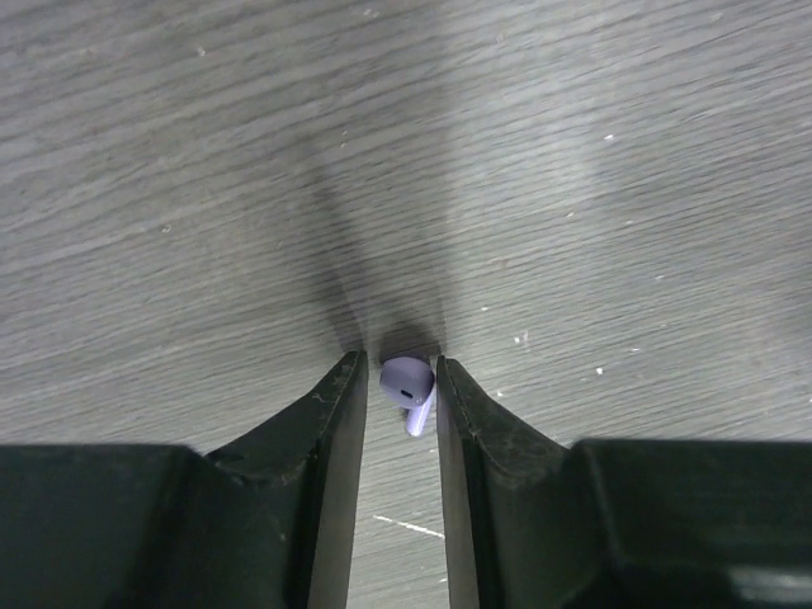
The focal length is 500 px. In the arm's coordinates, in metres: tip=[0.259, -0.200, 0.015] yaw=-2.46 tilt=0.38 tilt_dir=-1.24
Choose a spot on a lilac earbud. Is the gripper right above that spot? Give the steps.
Lilac earbud: pixel (407, 377)
Going straight down, the gripper lands at: (398, 363)
Error right in the picture: about 0.002 m
Error up in the picture: about -0.002 m
Picture right, in the arm's axes = (cos(yaw), sin(yaw)) = (cos(-2.46), sin(-2.46)) = (-0.777, -0.630)
Picture up, in the arm's axes = (-sin(yaw), cos(yaw)) = (0.630, -0.777)
Move = error right * picture right + error up * picture up = 0.002 * (-0.777, -0.630) + (-0.002) * (0.630, -0.777) = (-0.003, 0.000) m
New position = tip + move = (0.259, -0.200) + (-0.003, 0.000) = (0.256, -0.200) m
Length of the move = sqrt((-0.003)^2 + 0.000^2) = 0.003 m
Lined up (within 0.02 m)? 0.003 < 0.02, so yes
